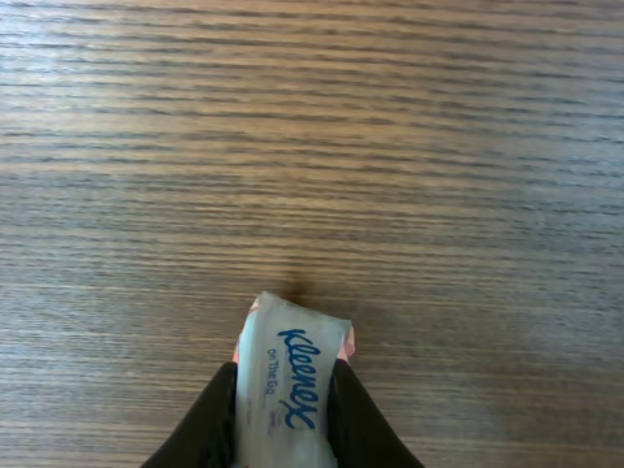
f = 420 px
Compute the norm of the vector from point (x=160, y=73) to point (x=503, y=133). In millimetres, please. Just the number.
83
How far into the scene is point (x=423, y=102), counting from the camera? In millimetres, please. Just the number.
101
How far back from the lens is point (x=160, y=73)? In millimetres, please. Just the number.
96
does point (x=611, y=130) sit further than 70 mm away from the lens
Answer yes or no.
yes
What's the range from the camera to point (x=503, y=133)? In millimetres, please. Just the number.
105
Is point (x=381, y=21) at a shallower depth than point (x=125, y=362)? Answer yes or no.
yes
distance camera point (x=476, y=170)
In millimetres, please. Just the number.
107
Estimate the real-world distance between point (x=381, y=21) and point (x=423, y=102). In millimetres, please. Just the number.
20
